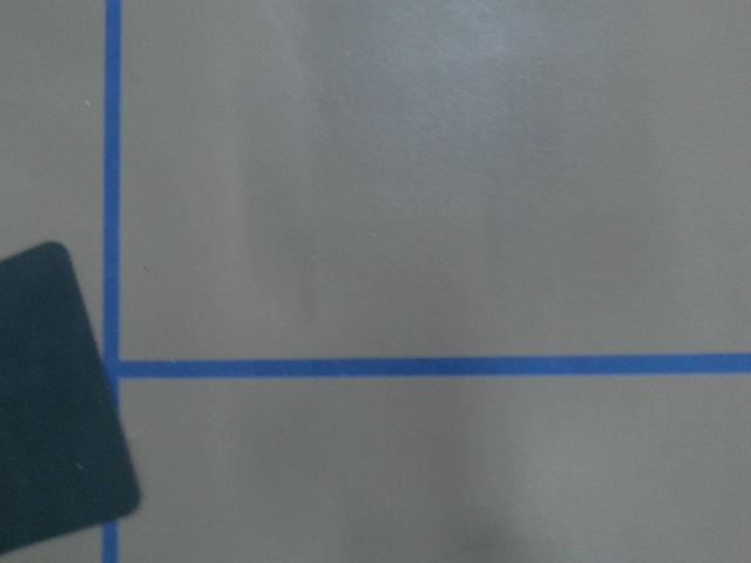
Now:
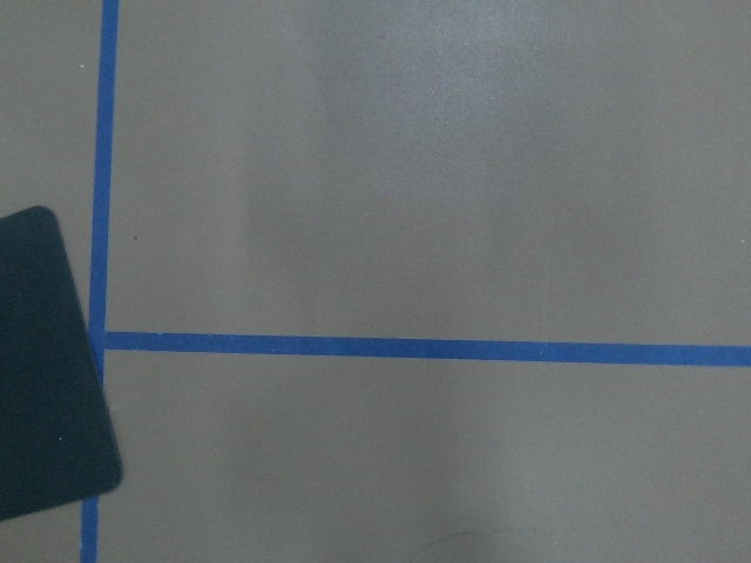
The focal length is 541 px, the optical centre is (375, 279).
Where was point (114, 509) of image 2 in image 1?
[134, 533]
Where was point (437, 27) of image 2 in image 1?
[437, 46]
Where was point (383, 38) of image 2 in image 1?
[383, 59]
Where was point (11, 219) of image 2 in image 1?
[23, 254]
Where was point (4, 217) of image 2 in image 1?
[16, 252]
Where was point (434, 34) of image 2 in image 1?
[435, 53]
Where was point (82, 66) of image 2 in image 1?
[87, 99]
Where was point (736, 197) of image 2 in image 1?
out of view
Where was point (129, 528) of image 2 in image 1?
[151, 555]
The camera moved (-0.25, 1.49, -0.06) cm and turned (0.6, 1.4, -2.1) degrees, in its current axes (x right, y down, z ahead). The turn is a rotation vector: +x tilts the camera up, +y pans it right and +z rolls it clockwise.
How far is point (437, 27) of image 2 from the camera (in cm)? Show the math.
In image 1: (437, 46)
Lens distortion: small
With the camera's turn undone = (437, 46) rotated by (-0.6, -1.4, 2.1) degrees = (432, 55)
Parallax in y = 55 - 27 = 28 px
Pixels from centre = 55 - 279 = -224 px
Depth = (focal length * move down - pixels from centre * move ahead) / parallax = (541 * 1.49 - (-224) * (-0.06)) / 28 = (806.09 - 13.44) / 28 = 792.65 / 28 = 28.3 cm
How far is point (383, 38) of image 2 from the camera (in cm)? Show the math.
In image 1: (383, 59)
Lens distortion: small
With the camera's turn undone = (383, 59) rotated by (-0.6, -1.4, 2.1) degrees = (378, 66)
Parallax in y = 66 - 38 = 28 px
Pixels from centre = 66 - 279 = -213 px
Depth = (focal length * move down - pixels from centre * move ahead) / parallax = (541 * 1.49 - (-213) * (-0.06)) / 28 = (806.09 - 12.78) / 28 = 793.31 / 28 = 28.3 cm
